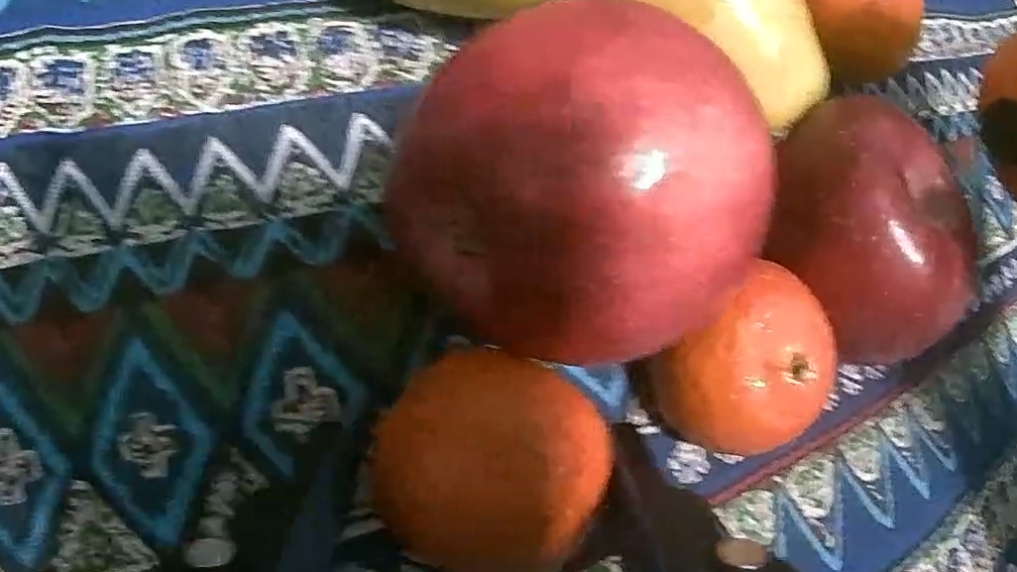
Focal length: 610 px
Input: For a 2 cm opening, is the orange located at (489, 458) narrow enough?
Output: Nope
